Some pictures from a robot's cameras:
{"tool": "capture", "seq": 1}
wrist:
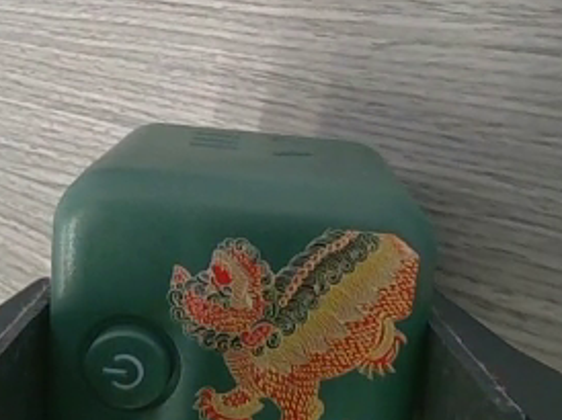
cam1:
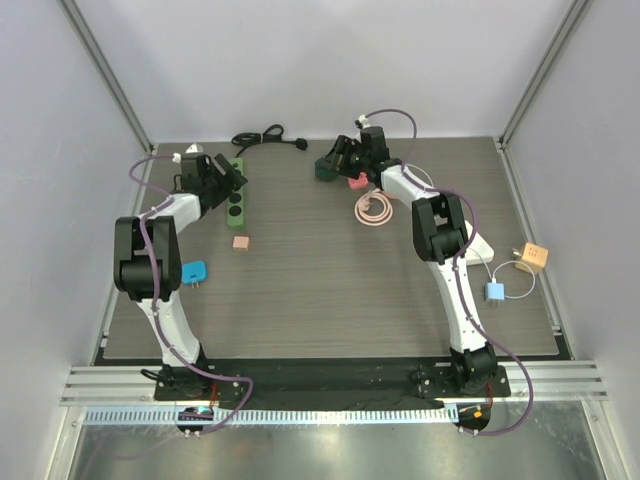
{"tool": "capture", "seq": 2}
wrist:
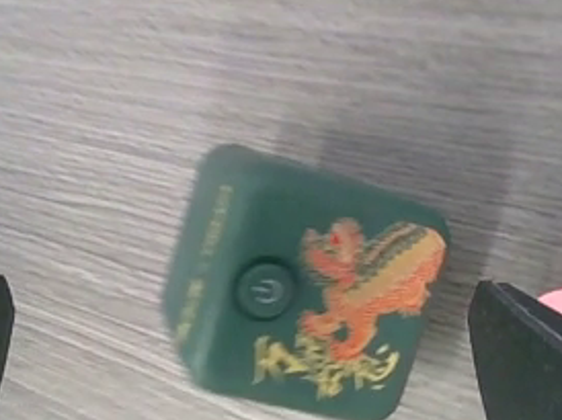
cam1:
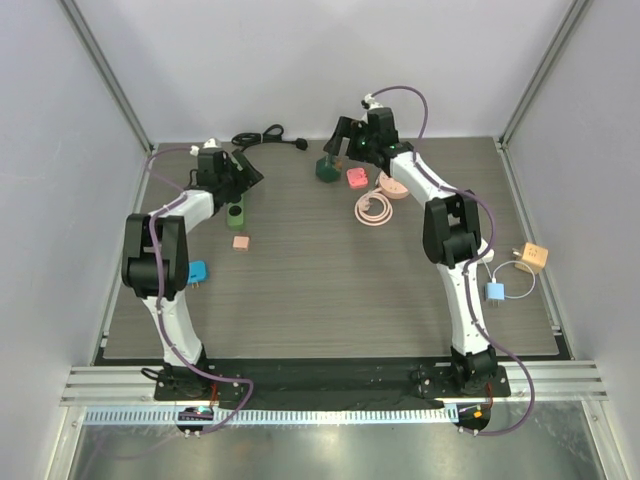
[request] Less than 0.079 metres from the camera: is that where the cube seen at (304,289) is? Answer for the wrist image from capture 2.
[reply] No.
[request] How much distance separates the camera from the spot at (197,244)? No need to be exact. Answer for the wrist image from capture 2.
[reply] That's 0.19 metres.
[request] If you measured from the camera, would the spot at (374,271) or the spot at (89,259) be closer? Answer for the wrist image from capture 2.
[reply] The spot at (374,271), by the look of it.
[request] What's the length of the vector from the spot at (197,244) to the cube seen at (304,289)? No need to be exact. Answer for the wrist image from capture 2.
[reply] About 0.03 metres, straight-line.
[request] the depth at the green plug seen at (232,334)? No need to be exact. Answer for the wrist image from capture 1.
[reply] Approximately 0.11 metres.
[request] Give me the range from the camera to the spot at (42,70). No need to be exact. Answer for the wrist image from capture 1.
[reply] 0.26 metres, roughly.
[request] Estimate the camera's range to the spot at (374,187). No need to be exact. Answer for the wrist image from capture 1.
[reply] Its depth is about 0.12 metres.
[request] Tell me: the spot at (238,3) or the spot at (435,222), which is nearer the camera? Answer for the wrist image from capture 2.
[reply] It's the spot at (435,222).
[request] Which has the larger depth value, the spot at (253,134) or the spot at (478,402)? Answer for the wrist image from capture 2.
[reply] I'd go with the spot at (253,134).
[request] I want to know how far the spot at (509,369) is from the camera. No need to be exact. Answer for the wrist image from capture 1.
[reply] Looks like 0.10 metres.
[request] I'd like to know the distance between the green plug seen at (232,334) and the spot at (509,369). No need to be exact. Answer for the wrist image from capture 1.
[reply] Around 0.04 metres.
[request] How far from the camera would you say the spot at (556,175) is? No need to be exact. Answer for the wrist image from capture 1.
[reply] 0.15 metres.
